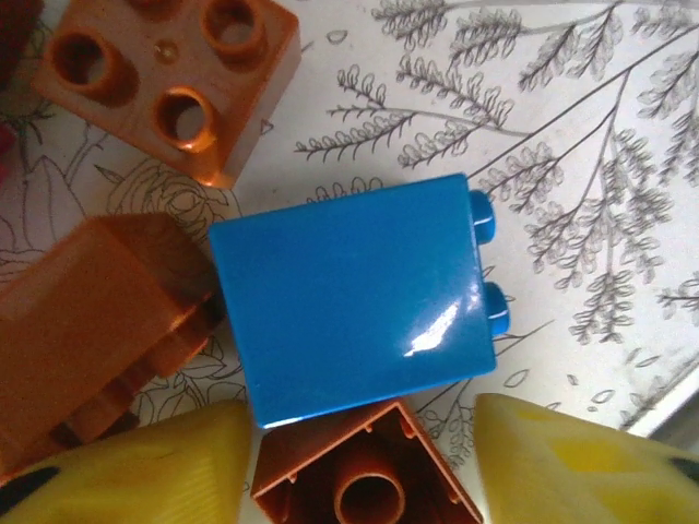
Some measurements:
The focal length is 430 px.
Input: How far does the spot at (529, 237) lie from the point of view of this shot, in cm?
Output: About 9.6 cm.
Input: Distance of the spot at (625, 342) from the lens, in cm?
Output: Estimated at 10.2 cm.
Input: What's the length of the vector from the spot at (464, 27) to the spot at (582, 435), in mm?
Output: 82 mm or so.
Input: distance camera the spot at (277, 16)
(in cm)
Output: Roughly 6.7 cm from the viewpoint.
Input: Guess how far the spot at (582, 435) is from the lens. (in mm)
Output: Somewhere near 71 mm.
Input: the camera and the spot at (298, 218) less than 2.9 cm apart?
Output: nope
